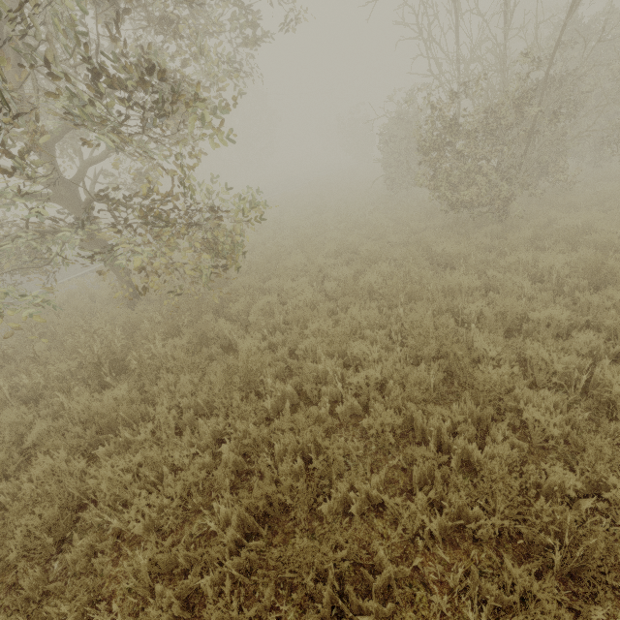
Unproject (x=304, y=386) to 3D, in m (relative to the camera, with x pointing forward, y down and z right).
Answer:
(4.63, 1.14, -0.08)

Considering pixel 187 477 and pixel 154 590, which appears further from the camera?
pixel 187 477

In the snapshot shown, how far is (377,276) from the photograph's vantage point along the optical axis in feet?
23.7

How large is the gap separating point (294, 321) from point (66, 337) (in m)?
4.93

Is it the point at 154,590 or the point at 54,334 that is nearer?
the point at 154,590

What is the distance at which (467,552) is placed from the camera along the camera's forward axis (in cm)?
276

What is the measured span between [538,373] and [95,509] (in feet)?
19.0

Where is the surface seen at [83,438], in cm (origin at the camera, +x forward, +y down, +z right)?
(480, 199, -350)

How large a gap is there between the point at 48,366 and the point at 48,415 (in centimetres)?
119

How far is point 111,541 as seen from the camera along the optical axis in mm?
3375

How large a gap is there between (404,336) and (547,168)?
349 inches

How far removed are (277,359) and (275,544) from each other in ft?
9.23

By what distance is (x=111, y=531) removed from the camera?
349 centimetres

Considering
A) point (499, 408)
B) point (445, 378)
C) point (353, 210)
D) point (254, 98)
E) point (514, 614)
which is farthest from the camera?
point (254, 98)

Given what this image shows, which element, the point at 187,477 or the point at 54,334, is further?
the point at 54,334

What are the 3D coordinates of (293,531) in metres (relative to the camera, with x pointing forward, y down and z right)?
(3.16, 2.26, -0.17)

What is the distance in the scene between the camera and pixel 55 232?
6.00 metres

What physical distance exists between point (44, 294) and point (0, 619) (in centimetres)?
389

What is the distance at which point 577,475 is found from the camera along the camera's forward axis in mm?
2939

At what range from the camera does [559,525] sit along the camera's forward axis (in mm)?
2611

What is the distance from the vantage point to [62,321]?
7.83m

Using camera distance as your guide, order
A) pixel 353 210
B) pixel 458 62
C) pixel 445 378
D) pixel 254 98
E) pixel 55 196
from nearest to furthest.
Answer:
pixel 445 378 < pixel 55 196 < pixel 458 62 < pixel 353 210 < pixel 254 98
